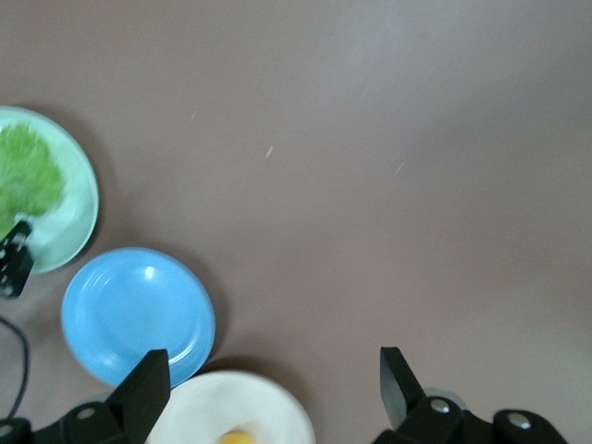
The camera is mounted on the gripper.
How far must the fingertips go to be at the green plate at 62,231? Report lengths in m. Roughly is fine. about 0.39 m
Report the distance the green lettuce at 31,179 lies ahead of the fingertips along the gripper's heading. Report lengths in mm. about 270 mm
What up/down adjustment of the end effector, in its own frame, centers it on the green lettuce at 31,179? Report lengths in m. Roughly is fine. up 0.08 m
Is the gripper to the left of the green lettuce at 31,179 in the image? no
